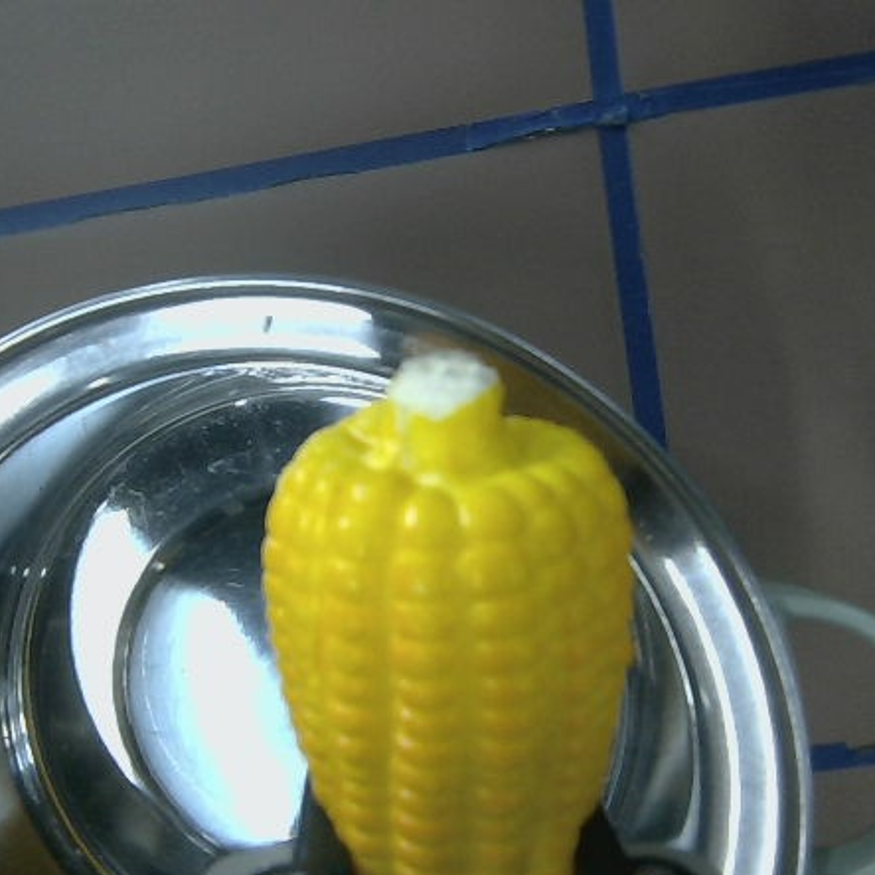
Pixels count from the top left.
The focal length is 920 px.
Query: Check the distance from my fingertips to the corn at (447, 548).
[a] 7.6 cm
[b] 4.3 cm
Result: a
